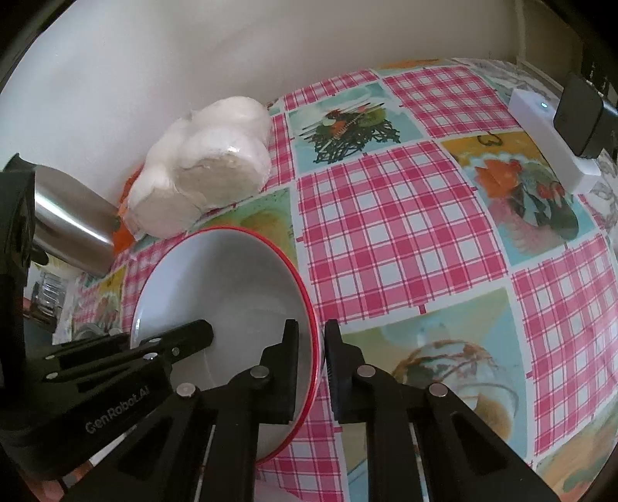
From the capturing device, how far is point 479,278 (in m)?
0.111

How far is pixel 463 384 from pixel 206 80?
1.408 feet

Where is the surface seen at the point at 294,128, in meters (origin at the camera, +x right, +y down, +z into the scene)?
(-0.014, -0.146, 0.221)

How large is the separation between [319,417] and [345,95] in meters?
0.299

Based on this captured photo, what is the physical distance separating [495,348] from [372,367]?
8.2 cm

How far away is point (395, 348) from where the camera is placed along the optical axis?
117 millimetres

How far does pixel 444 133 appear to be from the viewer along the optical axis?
0.153 meters

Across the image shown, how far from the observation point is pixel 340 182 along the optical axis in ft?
0.555

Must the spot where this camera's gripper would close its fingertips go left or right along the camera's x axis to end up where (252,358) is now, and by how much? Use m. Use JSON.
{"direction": "left", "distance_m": 0.036}

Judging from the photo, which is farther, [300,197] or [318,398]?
[300,197]

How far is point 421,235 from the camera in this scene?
0.132 metres

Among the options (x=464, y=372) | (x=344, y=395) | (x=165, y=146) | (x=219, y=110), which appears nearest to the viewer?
(x=344, y=395)

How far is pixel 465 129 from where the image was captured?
147 mm

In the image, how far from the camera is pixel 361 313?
130mm

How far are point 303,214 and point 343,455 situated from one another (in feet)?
0.529

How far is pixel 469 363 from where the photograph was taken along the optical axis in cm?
9.8

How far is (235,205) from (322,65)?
254mm

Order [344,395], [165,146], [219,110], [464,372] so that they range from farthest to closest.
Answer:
[165,146] > [219,110] > [464,372] > [344,395]

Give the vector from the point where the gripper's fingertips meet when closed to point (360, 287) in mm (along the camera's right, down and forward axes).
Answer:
(30, -23, 6)

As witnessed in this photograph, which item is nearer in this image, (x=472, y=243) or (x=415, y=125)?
(x=472, y=243)

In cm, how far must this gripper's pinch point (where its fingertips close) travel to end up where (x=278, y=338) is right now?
2.2

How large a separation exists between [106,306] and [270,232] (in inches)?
11.24

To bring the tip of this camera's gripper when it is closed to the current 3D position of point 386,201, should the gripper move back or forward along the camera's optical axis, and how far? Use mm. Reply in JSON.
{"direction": "forward", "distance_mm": 20}

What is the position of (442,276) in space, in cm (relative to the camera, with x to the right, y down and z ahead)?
(7.6, 0.6, 12.0)

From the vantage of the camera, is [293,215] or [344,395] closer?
[344,395]

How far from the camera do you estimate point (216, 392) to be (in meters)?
0.067

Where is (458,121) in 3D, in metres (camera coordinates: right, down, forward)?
(0.136, -0.130, 0.152)
